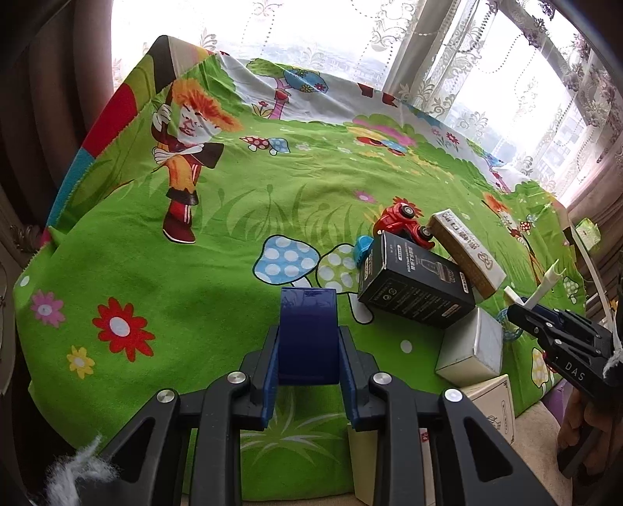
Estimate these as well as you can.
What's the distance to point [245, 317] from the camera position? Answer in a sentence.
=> The photo places point [245, 317] at a depth of 136 millimeters.
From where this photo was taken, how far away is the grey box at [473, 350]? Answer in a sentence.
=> The camera's distance to the grey box at [473, 350] comes out to 120 millimeters.
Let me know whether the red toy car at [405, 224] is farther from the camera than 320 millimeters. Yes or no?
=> No.
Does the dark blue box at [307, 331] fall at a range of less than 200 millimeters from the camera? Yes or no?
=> Yes.
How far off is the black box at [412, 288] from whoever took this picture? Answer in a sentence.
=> The range from the camera to the black box at [412, 288] is 140 millimeters.
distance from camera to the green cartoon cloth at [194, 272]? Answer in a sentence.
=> The range from the camera to the green cartoon cloth at [194, 272] is 137 millimeters.
